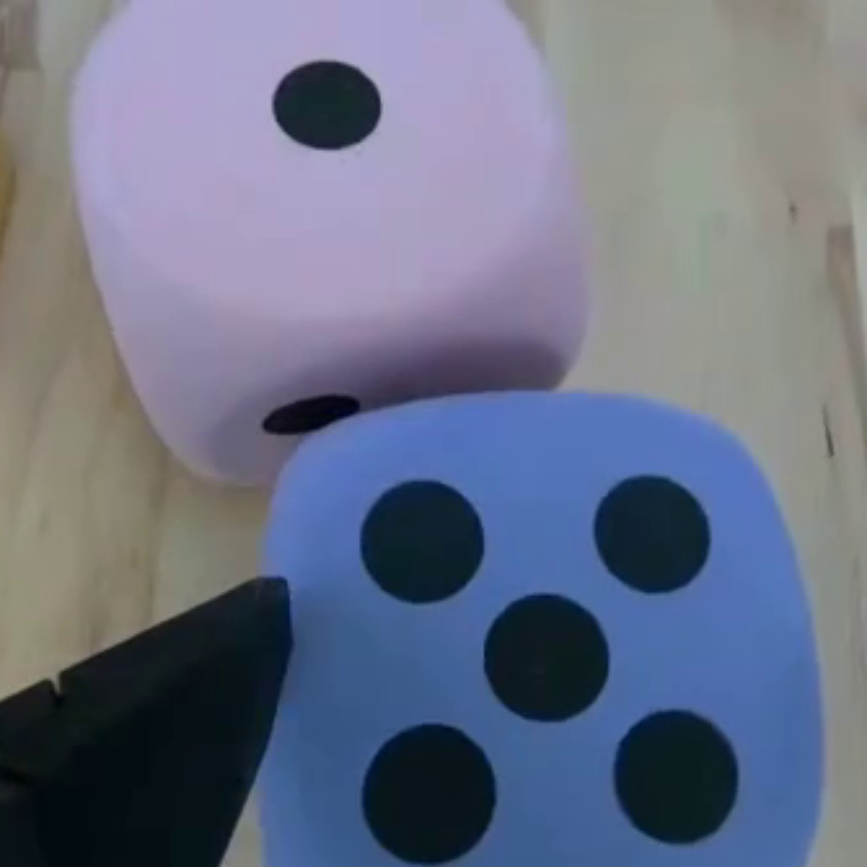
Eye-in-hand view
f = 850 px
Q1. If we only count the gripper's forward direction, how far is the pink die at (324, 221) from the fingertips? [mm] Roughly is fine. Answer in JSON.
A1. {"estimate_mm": 37}

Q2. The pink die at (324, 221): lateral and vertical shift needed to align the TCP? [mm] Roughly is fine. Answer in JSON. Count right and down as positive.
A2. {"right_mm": -39, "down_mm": -46}

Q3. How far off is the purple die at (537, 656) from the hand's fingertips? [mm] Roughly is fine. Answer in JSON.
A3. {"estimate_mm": 10}

